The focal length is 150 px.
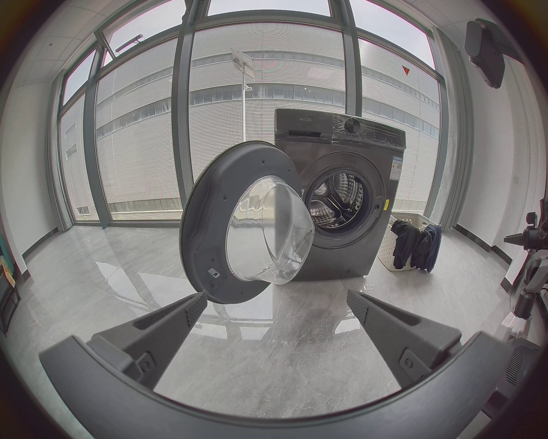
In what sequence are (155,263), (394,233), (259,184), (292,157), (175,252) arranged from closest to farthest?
(259,184), (292,157), (394,233), (155,263), (175,252)

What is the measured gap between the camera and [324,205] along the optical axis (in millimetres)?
693

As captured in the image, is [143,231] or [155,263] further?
[143,231]

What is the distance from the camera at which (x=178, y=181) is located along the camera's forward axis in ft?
3.771

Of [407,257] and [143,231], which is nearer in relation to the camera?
[407,257]

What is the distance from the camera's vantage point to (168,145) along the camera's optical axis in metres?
1.119

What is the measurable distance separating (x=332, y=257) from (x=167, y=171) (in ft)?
5.205

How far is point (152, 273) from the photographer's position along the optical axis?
2.602 ft

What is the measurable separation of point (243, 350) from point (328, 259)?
1.901 feet

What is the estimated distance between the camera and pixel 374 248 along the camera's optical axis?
712 millimetres

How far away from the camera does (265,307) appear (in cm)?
66.2

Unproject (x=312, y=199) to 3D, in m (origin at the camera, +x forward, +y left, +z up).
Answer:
(0.687, -0.186, 0.095)

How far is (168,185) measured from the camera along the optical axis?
128.4 cm

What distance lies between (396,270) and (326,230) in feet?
2.255

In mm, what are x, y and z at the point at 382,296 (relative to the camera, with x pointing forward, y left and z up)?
(662, -612, -434)

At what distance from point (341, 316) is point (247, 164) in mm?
754

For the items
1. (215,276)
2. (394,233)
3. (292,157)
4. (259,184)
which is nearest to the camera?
(215,276)

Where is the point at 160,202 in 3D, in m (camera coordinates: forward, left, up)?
(1.360, 1.220, 0.179)

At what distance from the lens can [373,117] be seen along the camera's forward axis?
106.3 centimetres

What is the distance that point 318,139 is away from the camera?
497 mm

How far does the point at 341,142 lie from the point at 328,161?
92 mm

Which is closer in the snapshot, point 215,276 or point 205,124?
point 215,276

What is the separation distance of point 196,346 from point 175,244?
0.915m
